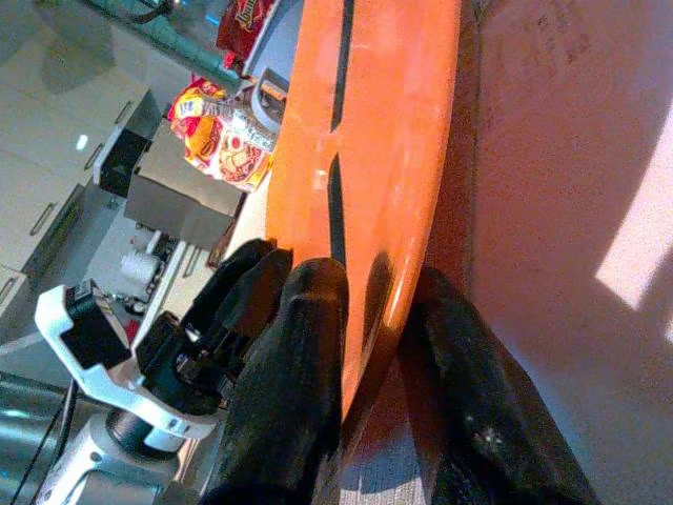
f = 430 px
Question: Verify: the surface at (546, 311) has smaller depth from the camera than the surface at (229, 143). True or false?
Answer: true

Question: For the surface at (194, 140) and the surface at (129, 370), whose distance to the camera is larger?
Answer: The surface at (194, 140) is the farther one.

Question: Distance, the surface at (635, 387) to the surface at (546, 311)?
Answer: Best guess: 2.3 cm.

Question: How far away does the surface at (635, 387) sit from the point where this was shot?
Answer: 7.5 cm.

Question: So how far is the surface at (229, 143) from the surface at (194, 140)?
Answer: Estimated: 5.2 cm.

